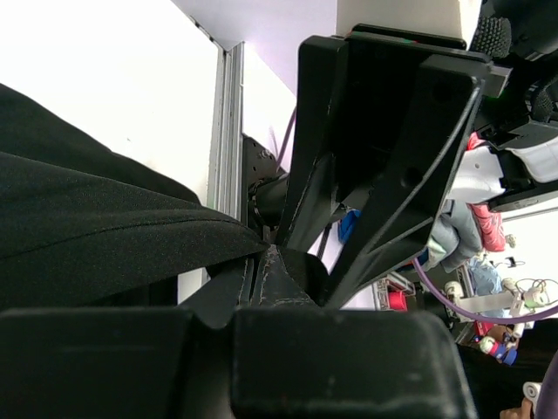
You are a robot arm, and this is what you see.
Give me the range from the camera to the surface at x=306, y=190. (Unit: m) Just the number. 0.163
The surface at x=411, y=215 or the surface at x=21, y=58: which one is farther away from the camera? surface at x=21, y=58
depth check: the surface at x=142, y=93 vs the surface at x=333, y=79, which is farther surface at x=142, y=93
